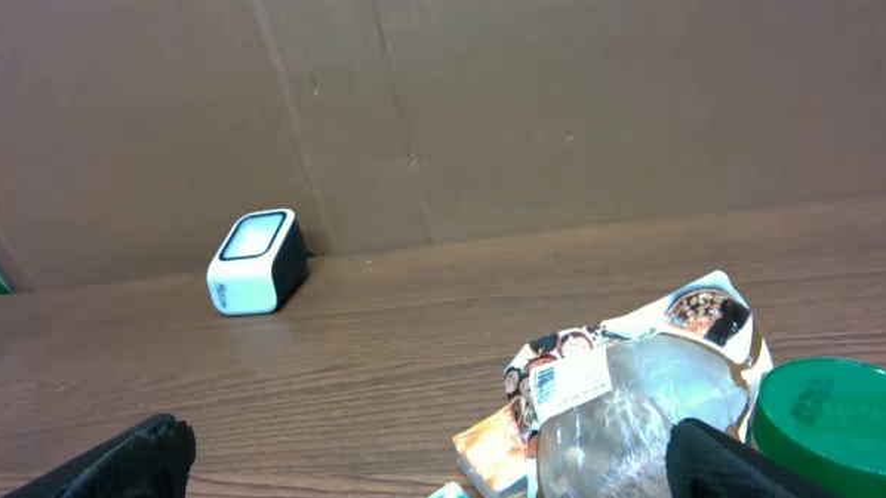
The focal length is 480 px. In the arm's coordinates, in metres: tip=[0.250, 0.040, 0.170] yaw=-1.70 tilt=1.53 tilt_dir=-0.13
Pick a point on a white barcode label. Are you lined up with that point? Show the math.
White barcode label: at (571, 387)
Spot straight below the gripper: below the picture
Error right in the picture ≈ 0.050 m
Error up in the picture ≈ 0.135 m
Picture right, in the arm's axes = (cos(yaw), sin(yaw)) = (cos(-1.70), sin(-1.70)) = (-0.129, -0.992)
Picture up, in the arm's axes = (-sin(yaw), cos(yaw)) = (0.992, -0.129)
Move = error right × picture right + error up × picture up = 0.050 × (-0.129, -0.992) + 0.135 × (0.992, -0.129) = (0.127, -0.067) m
New position = tip + move = (0.250, 0.040) + (0.127, -0.067) = (0.377, -0.027) m
Distance to move = √(0.127² + (-0.067)²) = 0.144 m
Lined up (within 0.02 m)? 0.144 ≥ 0.02, so no
